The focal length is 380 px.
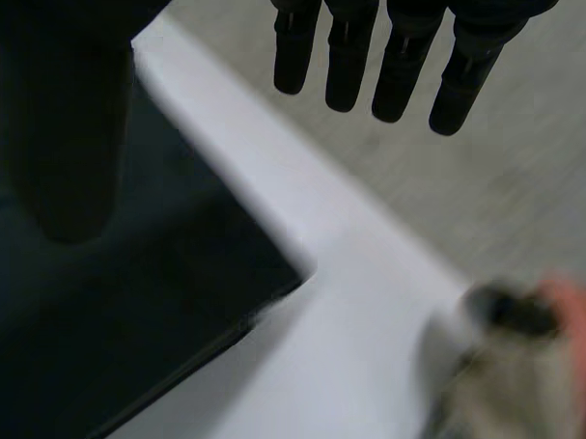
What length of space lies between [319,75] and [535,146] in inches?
13.16

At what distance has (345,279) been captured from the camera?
0.391 meters

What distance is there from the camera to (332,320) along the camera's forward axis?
328mm

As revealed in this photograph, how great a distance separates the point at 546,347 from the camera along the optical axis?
9.01 inches

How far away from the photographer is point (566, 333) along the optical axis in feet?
0.823

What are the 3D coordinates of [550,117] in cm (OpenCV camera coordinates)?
(34.6, -13.8, 51.5)

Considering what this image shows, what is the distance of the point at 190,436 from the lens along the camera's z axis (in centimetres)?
18.9

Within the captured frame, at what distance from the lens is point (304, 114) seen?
648 mm

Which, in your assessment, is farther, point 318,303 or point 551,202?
point 551,202

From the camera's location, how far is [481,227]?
587mm

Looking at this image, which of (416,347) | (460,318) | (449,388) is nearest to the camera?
(449,388)

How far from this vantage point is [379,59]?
22.73 inches

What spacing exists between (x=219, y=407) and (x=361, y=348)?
151mm

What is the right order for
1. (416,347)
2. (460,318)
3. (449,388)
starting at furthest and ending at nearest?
1. (460,318)
2. (416,347)
3. (449,388)

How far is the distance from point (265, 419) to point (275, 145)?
39.9cm

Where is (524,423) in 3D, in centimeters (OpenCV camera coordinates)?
(13.9, 12.2, 23.0)

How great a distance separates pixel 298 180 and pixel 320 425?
32.0 centimetres

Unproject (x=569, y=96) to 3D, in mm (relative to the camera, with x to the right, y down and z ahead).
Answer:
(361, -160, 501)

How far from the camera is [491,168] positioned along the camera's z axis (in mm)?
559

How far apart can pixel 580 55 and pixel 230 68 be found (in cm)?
51.7

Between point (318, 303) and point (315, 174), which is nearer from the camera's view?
point (318, 303)

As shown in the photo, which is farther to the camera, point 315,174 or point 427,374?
point 315,174

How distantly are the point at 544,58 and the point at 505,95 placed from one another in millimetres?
59
